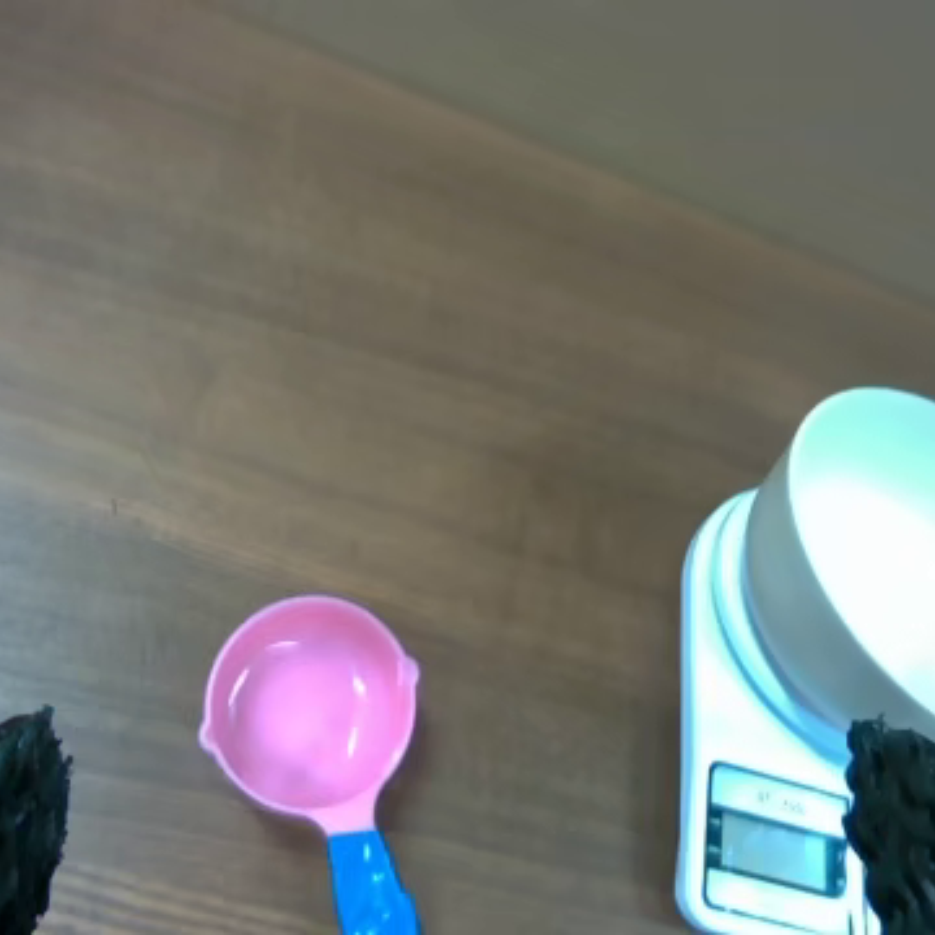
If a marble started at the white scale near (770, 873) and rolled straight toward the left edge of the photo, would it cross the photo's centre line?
yes
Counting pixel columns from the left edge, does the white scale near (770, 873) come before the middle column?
no
